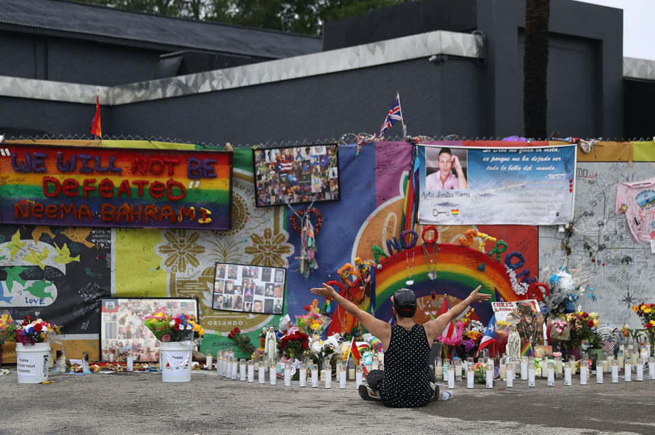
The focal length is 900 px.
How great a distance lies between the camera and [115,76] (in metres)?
25.4

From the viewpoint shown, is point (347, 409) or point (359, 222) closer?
point (347, 409)

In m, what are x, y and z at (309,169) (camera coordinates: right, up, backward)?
(-0.25, 0.66, -12.34)

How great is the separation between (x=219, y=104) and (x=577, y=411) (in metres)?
13.1

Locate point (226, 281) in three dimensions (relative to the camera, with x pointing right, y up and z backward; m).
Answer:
(-1.39, -0.88, -12.38)

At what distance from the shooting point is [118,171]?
1220cm

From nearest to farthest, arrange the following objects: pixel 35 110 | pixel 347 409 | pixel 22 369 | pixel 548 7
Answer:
pixel 347 409, pixel 22 369, pixel 548 7, pixel 35 110

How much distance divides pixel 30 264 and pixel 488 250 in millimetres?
6212

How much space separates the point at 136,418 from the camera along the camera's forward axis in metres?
8.45

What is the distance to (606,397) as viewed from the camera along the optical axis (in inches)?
380

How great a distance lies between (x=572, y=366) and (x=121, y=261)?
19.9 feet

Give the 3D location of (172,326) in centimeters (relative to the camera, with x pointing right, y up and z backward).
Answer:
(-188, -132, -1091)

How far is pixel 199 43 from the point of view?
90.0 ft

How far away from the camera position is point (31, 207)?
39.6 ft

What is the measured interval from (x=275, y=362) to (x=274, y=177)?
2608 mm

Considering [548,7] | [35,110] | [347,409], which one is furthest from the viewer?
[35,110]

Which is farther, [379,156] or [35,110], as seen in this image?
[35,110]

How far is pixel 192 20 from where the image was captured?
30.0m

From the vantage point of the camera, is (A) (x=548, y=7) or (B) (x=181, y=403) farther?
(A) (x=548, y=7)

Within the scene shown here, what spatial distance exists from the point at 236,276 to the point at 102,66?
14.7 meters

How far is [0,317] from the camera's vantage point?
38.0ft

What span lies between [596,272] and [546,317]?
107 centimetres

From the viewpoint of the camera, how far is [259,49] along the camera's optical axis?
29141 millimetres
